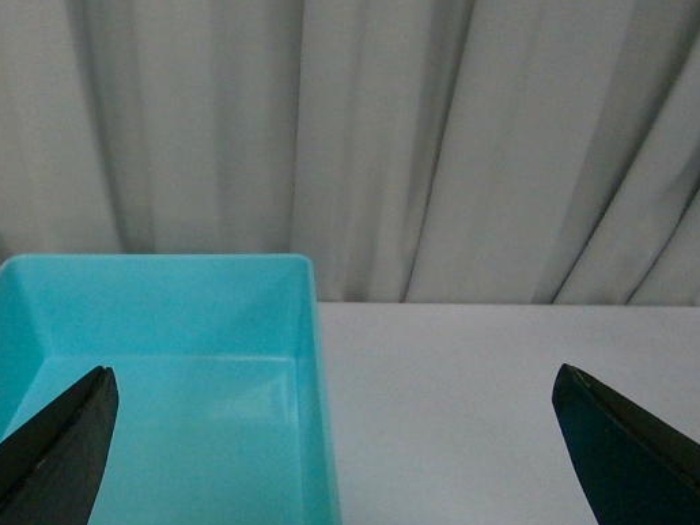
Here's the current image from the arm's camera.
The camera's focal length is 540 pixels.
Q: Estimate the distance between the fingertips and the turquoise bin @ (x=311, y=332). Measure in centimeters. Round it. Write numbers in words.
A: twenty-six centimetres
